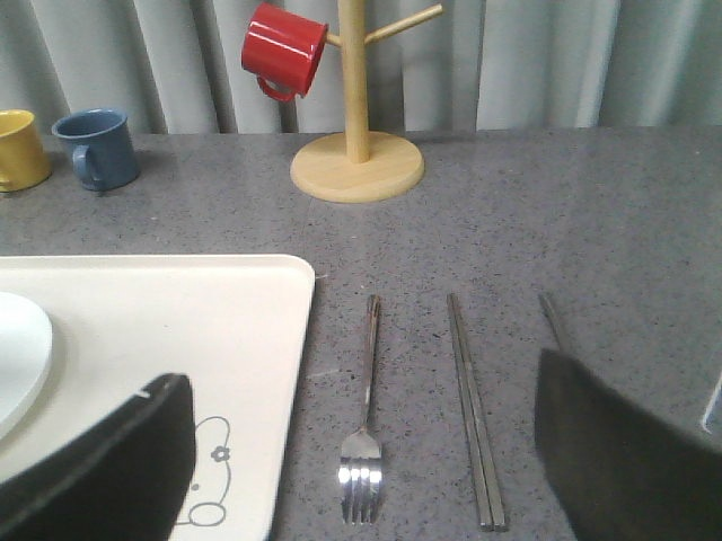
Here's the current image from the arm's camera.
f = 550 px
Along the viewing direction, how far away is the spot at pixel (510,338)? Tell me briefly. About 0.407 metres from the camera.
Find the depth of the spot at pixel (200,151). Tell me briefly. Close to 0.671 metres.
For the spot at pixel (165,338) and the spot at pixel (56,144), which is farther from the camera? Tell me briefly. Looks like the spot at pixel (56,144).
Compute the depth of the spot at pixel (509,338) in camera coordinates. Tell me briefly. Maybe 0.407 metres.
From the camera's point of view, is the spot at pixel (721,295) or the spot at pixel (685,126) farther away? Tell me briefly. The more distant is the spot at pixel (685,126).
